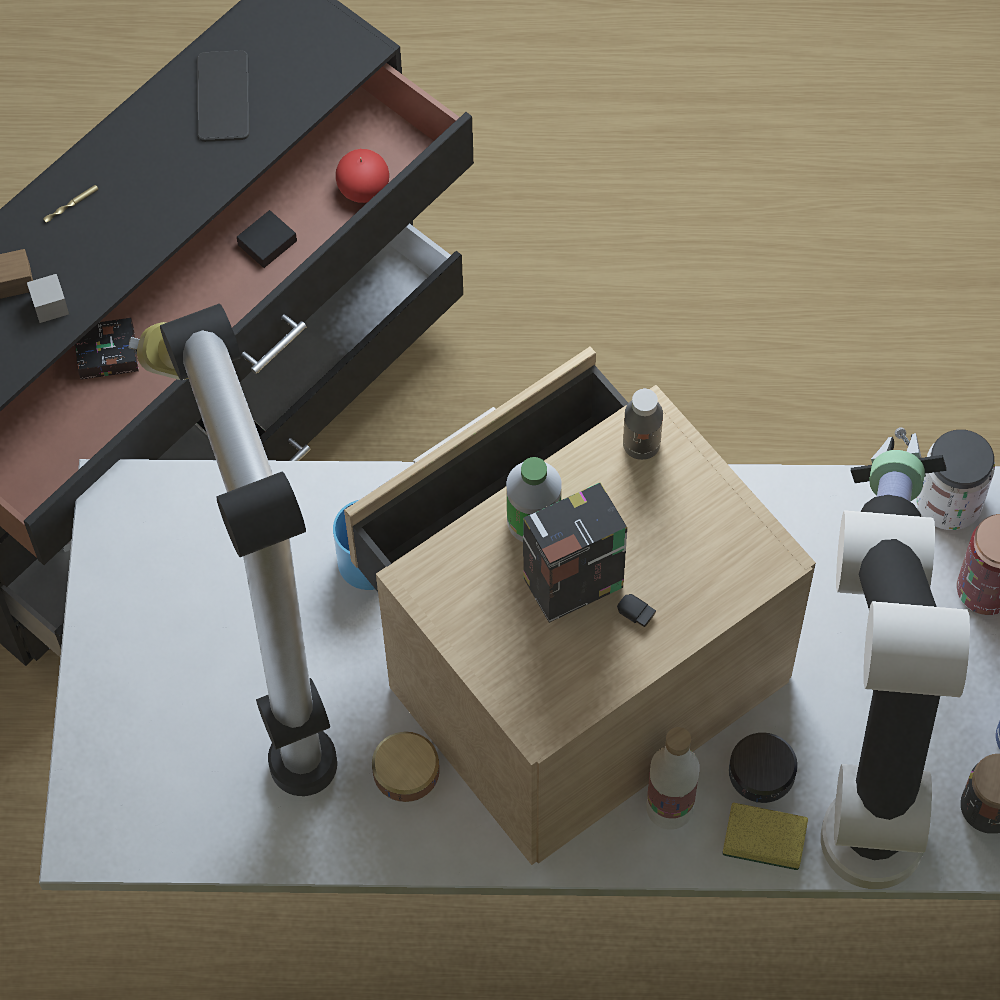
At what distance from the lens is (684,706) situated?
3.317 meters

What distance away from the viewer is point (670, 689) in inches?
127.11

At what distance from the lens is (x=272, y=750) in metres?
3.461

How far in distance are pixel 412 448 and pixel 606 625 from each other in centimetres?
126.5

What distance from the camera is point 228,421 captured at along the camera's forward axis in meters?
2.866

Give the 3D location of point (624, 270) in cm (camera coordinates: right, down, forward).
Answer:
(20.8, -38.3, 456.1)

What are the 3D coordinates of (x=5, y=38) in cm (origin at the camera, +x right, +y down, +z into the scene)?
(-86.7, -80.9, 479.0)

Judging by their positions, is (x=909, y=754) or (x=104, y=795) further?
(x=104, y=795)

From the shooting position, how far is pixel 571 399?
342.4cm

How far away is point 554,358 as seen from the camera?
4486mm

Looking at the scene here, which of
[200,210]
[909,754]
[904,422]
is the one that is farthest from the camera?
[904,422]

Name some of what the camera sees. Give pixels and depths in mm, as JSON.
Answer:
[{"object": "box", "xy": [574, 552], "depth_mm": 3063}, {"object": "can", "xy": [405, 766], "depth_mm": 3449}]

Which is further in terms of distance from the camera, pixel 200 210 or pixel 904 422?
pixel 904 422

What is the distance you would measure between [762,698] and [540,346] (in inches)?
44.92

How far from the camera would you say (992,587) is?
349.3 cm

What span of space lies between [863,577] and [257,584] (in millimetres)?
774

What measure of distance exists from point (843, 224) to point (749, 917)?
1230 mm

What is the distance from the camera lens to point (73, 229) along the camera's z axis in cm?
379.8
